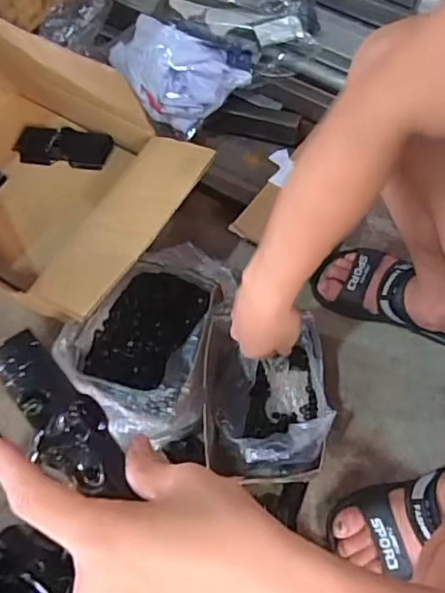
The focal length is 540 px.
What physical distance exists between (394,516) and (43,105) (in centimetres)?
79.7

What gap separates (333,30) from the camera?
2.708 feet

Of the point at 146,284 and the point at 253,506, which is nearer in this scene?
the point at 253,506

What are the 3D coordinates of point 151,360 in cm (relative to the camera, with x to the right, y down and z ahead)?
(-9.2, 8.6, 78.9)

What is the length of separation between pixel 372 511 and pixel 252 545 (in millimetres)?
472

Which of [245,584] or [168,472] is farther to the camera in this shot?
[168,472]

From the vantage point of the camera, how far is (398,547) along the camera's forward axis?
0.656 m

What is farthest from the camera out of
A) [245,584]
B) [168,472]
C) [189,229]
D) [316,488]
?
[189,229]

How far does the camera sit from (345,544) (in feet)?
2.241

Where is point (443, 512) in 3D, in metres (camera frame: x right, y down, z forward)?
(0.256, 0.247, 0.606)

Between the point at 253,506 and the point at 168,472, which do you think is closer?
the point at 253,506

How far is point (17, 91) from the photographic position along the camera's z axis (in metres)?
0.886

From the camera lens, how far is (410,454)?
0.732 meters

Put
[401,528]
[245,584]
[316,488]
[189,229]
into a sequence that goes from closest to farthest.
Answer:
[245,584] < [401,528] < [316,488] < [189,229]

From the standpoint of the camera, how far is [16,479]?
0.953ft

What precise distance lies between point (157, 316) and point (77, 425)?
1.540 ft

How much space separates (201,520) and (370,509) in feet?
1.572

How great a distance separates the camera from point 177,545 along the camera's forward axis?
26.4 centimetres

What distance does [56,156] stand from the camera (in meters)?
0.856

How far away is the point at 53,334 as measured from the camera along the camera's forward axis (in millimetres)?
856

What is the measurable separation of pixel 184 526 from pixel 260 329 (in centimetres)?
30.0

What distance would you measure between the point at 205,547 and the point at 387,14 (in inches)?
36.16

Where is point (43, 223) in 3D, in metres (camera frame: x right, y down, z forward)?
(-0.261, -0.114, 0.852)
